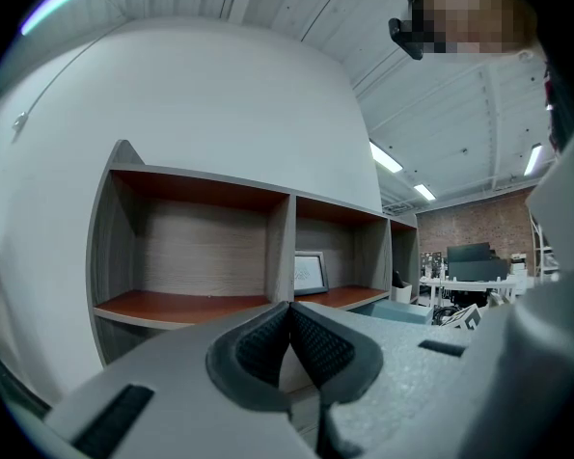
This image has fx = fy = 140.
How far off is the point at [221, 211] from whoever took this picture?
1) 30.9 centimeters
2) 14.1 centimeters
1) 30.9 centimeters
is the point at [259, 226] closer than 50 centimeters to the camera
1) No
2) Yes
2) Yes
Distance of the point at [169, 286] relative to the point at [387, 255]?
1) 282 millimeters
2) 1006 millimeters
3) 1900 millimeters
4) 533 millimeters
4) 533 millimeters
